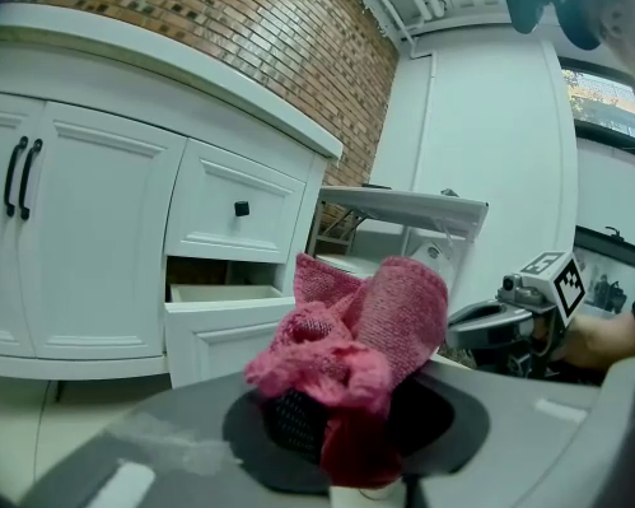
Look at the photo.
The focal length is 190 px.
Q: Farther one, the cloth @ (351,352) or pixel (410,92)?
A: Pixel (410,92).
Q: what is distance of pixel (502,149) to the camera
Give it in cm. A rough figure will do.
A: 75 cm.
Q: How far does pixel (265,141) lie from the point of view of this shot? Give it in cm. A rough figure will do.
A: 40 cm.
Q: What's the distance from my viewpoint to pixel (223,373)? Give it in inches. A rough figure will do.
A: 9 in.
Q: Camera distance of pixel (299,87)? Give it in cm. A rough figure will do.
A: 85 cm.
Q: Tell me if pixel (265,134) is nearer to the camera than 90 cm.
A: Yes.
